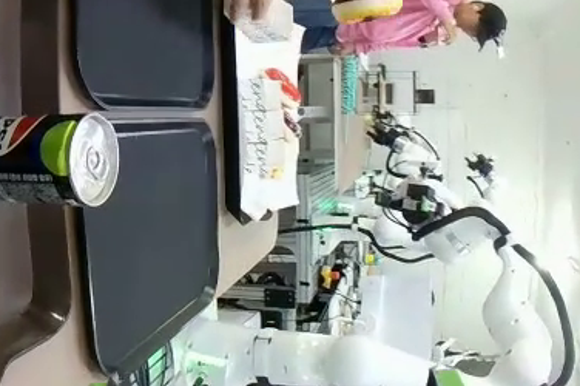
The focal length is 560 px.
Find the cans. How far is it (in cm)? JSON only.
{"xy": [31, 155], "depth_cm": 28.4}
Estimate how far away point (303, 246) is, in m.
2.59
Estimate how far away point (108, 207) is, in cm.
54.1
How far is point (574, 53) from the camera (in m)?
3.84
